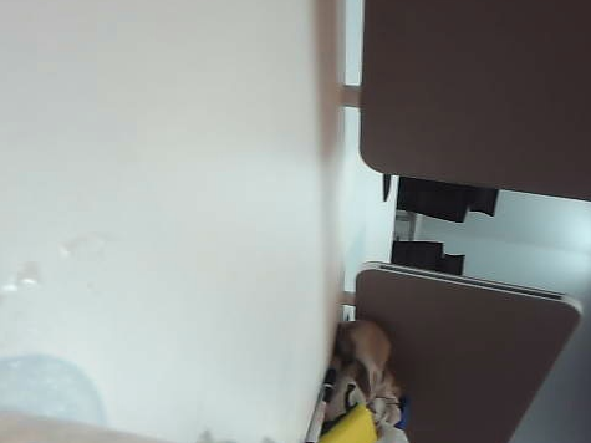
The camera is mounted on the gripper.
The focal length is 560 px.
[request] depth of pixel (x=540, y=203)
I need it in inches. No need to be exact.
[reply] 235
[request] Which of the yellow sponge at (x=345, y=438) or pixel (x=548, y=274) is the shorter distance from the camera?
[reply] yellow sponge at (x=345, y=438)
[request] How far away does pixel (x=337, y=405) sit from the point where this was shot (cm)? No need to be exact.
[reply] 85
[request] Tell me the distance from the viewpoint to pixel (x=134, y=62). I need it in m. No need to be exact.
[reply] 0.22
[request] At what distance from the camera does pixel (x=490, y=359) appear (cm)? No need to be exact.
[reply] 93
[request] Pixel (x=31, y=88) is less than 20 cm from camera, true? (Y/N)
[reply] Y.
